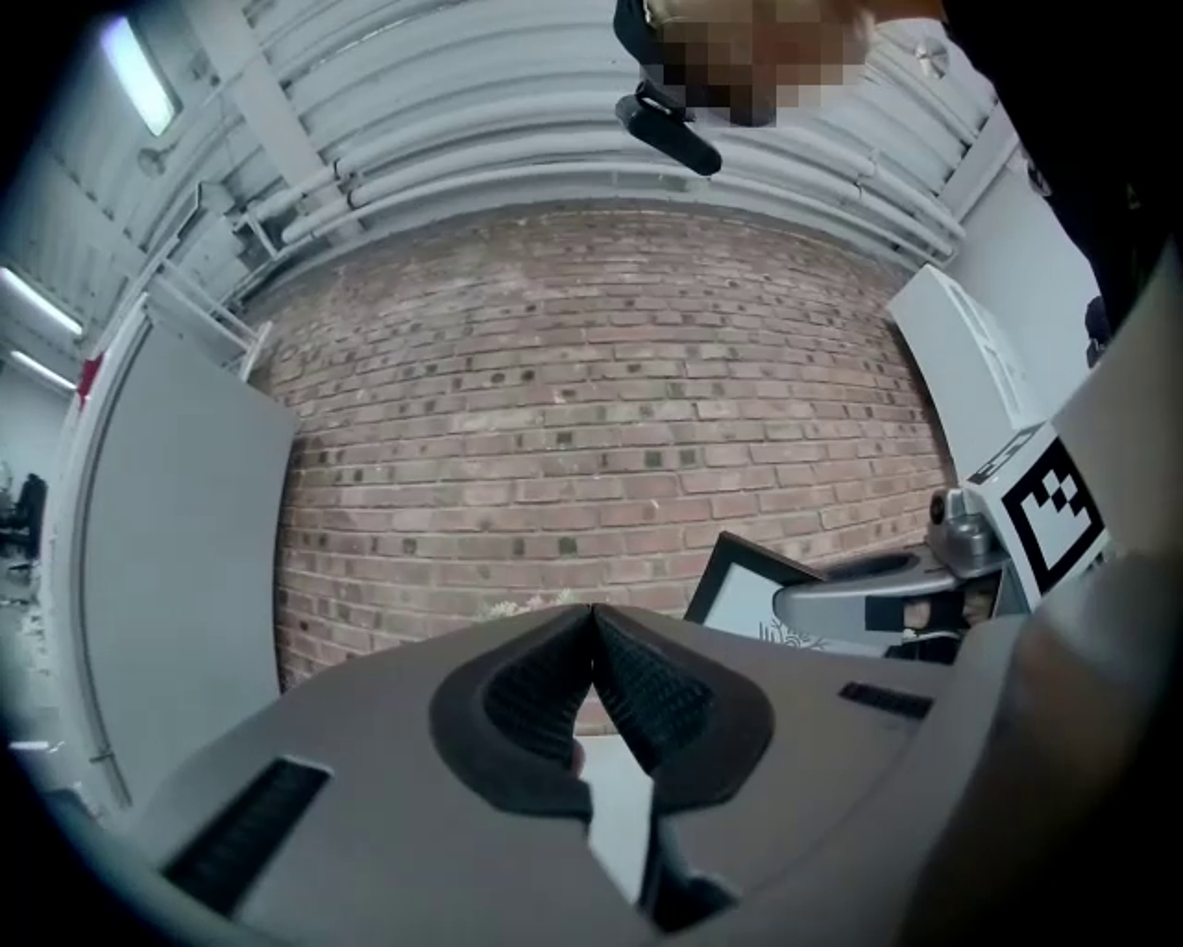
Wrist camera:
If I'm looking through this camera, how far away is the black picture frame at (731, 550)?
17.6 cm

